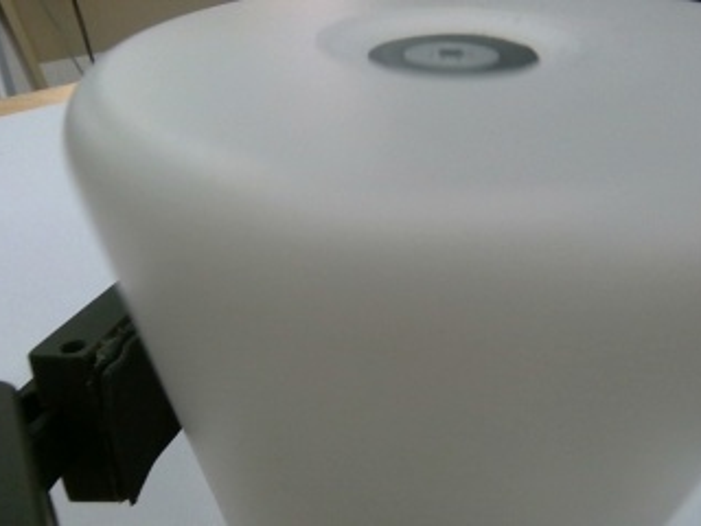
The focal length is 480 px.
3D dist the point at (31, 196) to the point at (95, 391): 0.227 metres.
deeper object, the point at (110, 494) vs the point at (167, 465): The point at (167, 465).
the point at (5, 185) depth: 0.257 metres.
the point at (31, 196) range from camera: 0.249 metres.
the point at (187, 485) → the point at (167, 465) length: 0.009 metres.
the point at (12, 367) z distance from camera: 0.172 metres.
